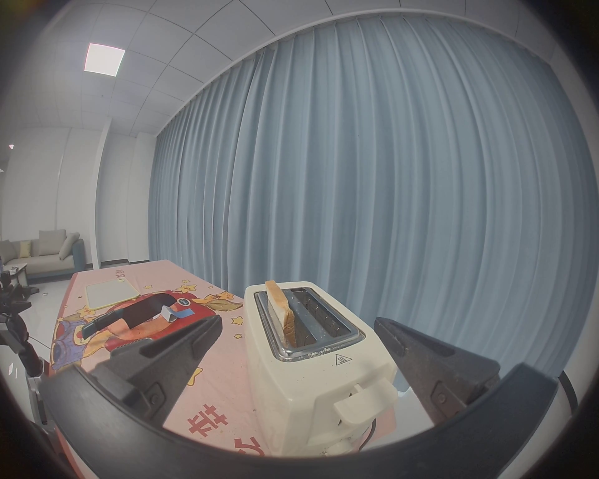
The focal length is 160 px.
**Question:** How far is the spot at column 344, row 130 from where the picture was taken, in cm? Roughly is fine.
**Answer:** 78 cm

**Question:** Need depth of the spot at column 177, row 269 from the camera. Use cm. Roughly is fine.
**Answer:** 72 cm

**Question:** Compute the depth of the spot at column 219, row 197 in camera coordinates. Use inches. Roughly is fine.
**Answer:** 51 in

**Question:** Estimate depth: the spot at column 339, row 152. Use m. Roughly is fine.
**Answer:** 0.80 m

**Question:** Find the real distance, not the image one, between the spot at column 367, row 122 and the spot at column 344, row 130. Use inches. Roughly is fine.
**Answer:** 5 in

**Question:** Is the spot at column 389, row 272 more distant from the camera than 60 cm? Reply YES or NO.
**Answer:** YES

